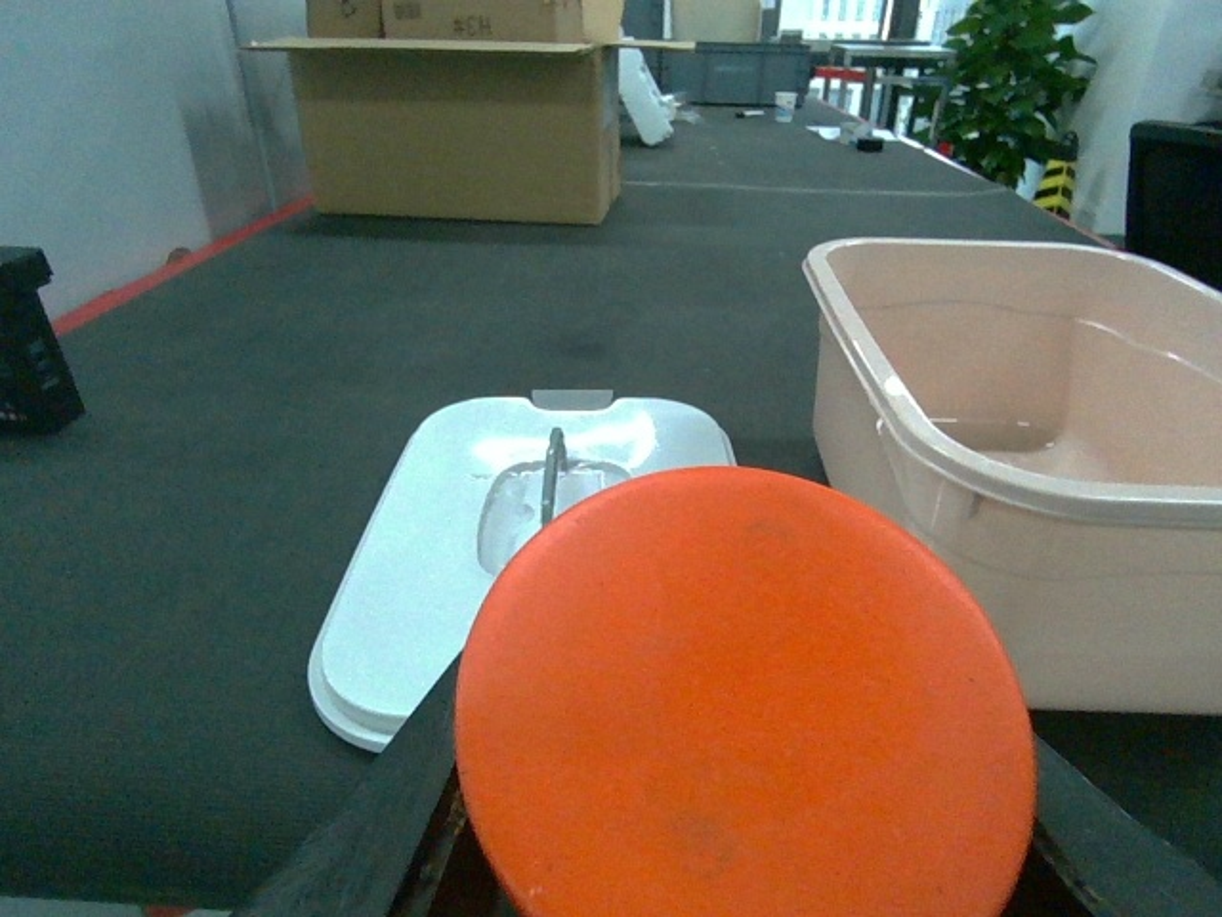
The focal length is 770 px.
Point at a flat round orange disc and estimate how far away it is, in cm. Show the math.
Pixel: (743, 698)
Edges: (457, 691), (1020, 691)
Span in the image = 1020 - 457 = 563 px
True span ≈ 4.7 cm
Depth = focal length * true span / span in the image = 770 * 4.7 / 563 = 6.4 cm
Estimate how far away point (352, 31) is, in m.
1.10
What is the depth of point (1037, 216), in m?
1.29
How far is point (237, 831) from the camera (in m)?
0.33
